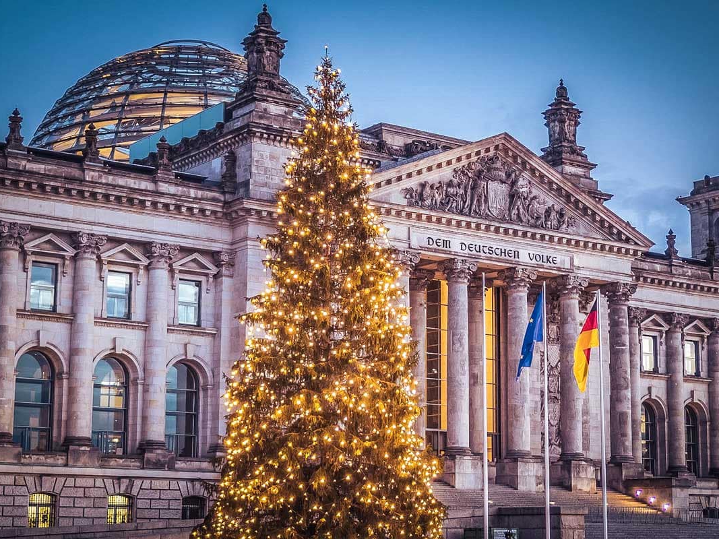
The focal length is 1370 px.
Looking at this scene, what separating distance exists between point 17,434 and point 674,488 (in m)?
32.6

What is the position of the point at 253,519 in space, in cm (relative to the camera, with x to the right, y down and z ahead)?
(-313, 734, 4021)

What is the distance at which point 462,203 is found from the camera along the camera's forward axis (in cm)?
6703

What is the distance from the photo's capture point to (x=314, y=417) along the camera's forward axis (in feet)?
134

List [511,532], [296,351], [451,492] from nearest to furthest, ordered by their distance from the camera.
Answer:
[296,351]
[511,532]
[451,492]

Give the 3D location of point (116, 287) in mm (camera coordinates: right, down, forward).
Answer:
(-10671, 786, 60229)

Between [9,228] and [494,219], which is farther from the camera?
[494,219]

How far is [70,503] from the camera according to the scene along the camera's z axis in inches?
2194

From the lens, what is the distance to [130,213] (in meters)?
59.9

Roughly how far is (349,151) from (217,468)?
2081cm

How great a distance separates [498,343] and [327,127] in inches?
1219

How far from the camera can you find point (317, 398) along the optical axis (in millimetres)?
41041

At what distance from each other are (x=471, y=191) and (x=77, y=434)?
2285 centimetres

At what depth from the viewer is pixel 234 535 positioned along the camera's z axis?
40526 millimetres

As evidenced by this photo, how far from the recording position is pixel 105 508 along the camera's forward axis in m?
56.6

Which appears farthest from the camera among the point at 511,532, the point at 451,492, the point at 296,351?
the point at 451,492

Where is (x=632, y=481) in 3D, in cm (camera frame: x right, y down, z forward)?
(1424, 1106, 7128)

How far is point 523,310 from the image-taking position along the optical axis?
225 ft

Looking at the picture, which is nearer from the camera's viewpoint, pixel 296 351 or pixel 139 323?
pixel 296 351

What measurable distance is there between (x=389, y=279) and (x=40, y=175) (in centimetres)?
2037

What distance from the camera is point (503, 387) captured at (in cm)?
7164

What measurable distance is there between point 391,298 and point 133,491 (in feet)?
64.7

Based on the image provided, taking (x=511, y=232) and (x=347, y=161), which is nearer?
(x=347, y=161)
